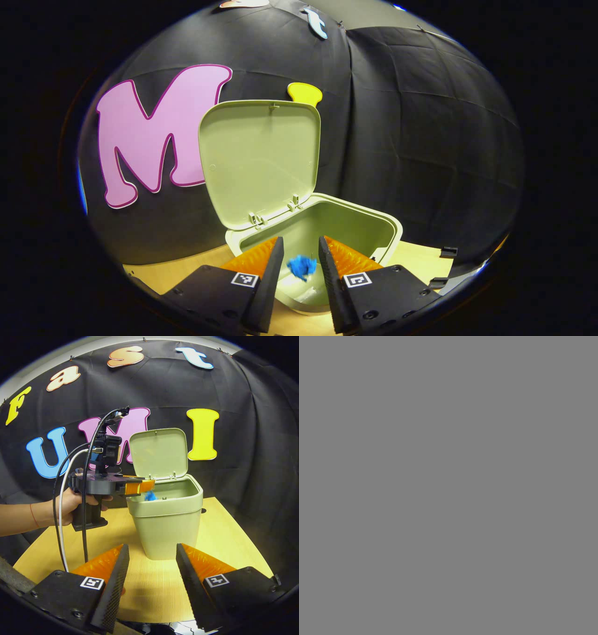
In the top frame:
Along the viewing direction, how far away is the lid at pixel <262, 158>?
around 200 mm

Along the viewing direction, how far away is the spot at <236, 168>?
around 175 mm

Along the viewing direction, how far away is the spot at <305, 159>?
around 260 mm

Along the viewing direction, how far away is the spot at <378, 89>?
around 618 mm

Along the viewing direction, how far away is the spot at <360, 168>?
around 751 mm

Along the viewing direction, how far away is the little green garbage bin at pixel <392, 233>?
around 173 mm

